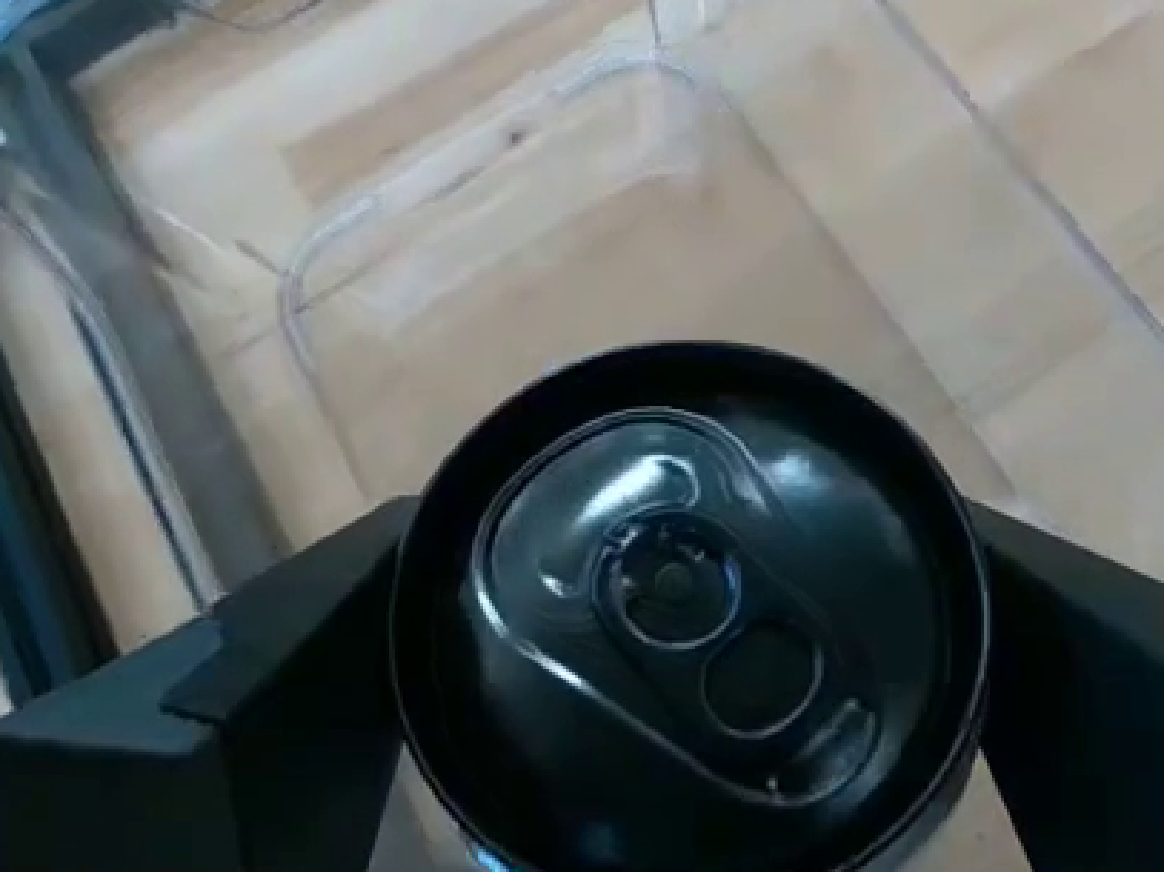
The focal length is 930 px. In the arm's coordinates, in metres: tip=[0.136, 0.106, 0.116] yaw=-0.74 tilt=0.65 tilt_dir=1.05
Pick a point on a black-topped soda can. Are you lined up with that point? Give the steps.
Black-topped soda can: at (687, 573)
Going straight down, the gripper lands at: (695, 543)
Gap right in the image ≈ 0.001 m
Gap up in the image ≈ -0.006 m
Image right, in the arm's axes = (cos(yaw), sin(yaw)) = (cos(-0.74), sin(-0.74)) = (0.738, -0.674)
Image up, in the arm's axes = (-sin(yaw), cos(yaw)) = (0.674, 0.738)
Move = gap right · image right + gap up · image up = 0.001 · (0.738, -0.674) + (-0.006) · (0.674, 0.738) = (-0.003, -0.005) m
Goal = tip + move = (0.136, 0.106) + (-0.003, -0.005) = (0.133, 0.101) m
Length of the move = √((-0.003)² + (-0.005)²) = 0.006 m
Lined up (within 0.02 m)? 0.006 < 0.02, so yes
